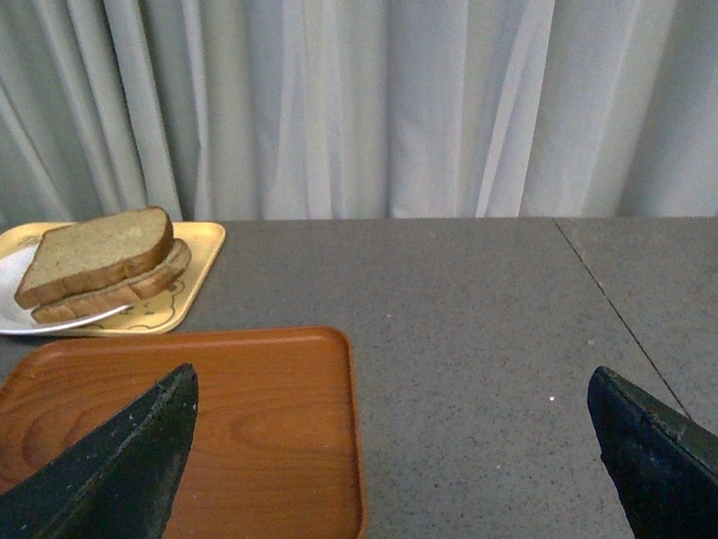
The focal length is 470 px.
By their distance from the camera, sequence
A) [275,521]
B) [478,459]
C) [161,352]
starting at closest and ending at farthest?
[275,521], [478,459], [161,352]

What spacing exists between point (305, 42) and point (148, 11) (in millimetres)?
191

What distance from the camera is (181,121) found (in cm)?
61.9

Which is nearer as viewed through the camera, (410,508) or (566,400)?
(410,508)

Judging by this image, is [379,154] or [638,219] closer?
[379,154]

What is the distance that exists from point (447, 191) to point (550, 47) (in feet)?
0.678

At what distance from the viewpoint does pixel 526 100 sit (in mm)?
567

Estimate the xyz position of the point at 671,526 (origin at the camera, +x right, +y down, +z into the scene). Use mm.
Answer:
(51, 42, 77)

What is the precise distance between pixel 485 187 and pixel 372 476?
0.430m

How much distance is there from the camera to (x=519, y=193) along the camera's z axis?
650mm

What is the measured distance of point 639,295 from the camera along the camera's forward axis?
20.96 inches

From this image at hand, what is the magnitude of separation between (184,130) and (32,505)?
63.5 centimetres

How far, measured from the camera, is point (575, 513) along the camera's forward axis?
12.66 inches

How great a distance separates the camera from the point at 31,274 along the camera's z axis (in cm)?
46.0

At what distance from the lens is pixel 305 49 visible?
0.542 meters

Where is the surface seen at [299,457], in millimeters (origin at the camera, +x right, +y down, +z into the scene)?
(-46, 143, 357)

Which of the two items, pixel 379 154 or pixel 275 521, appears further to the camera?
pixel 379 154

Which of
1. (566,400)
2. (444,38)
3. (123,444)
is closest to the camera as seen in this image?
(123,444)

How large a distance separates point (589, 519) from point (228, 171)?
57.3 cm

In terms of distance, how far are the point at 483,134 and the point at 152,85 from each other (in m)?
0.420

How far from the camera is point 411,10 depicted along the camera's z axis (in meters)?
0.522

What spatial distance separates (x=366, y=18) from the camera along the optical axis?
1.810 feet

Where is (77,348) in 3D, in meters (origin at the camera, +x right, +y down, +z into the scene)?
(-0.279, 0.079, 0.461)
